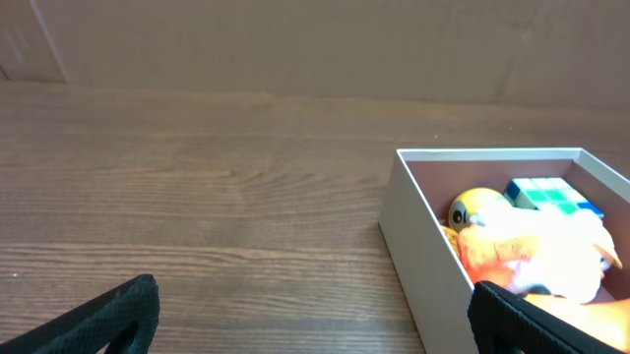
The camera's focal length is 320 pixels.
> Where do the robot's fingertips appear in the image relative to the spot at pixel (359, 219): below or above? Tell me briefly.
In the image, the robot's fingertips are below the spot at pixel (359, 219).
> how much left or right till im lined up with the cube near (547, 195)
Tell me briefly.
About 22.3 centimetres right, I think.
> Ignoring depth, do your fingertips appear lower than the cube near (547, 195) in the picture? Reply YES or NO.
YES.
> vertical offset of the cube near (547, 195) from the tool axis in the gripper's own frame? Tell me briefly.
Move the gripper 7.6 centimetres down.
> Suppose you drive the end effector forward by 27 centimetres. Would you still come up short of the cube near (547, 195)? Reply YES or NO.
NO
